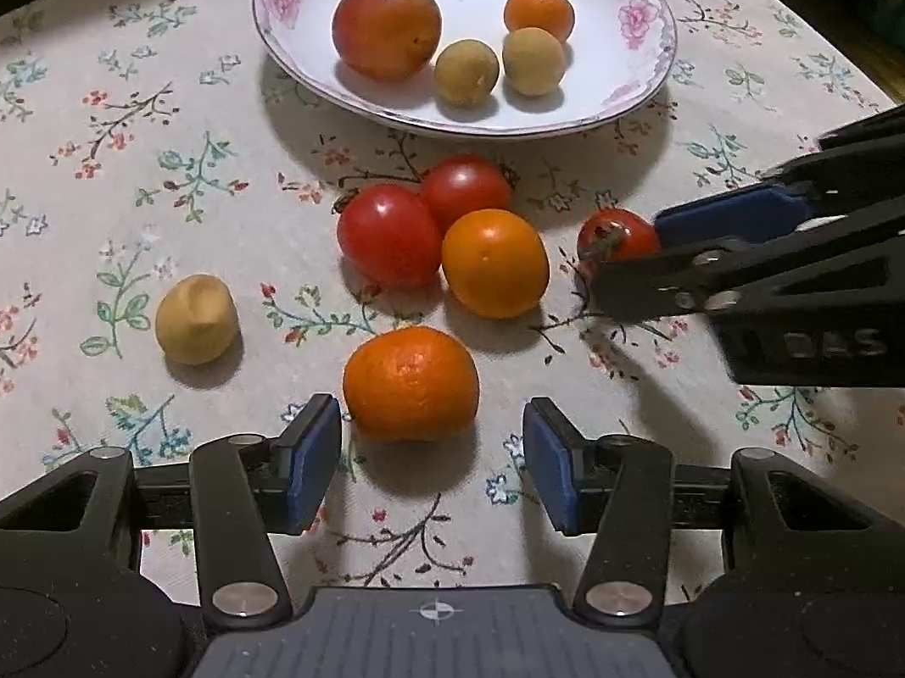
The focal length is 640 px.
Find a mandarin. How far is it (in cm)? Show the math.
Position in the image: (410, 383)
Edges: (403, 328), (417, 442)
Size in the image = sqrt((417 - 403)^2 + (442 - 328)^2) = 115 px
True size ≈ 3.0 cm
Distance from the camera = focal length * true size / size in the image = 640 * 3.0 / 115 = 16.7 cm
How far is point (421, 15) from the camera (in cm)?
23.2
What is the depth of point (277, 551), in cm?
15.7
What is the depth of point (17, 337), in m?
0.180
